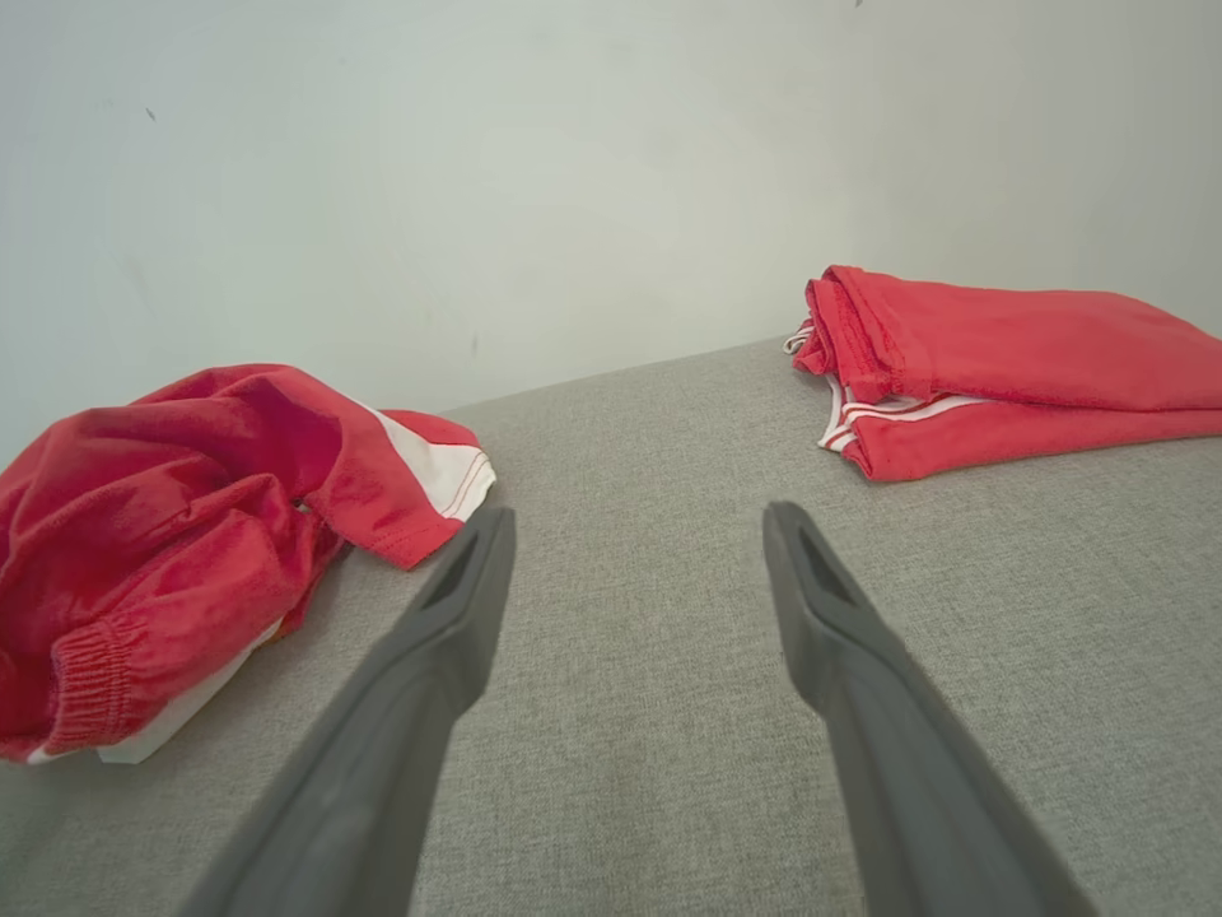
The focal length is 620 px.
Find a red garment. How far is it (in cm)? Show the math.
Location: (148, 543)
Edge pixels: (103, 408), (248, 647)
Apparent size = √((248 − 103)² + (647 − 408)²) = 280 px
Actual size ≈ 10.2 cm
Depth = focal length × actual size / apparent size = 620 × 10.2 / 280 = 22.6 cm
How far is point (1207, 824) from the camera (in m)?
0.14
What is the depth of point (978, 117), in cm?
52.3
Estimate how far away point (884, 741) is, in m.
0.07
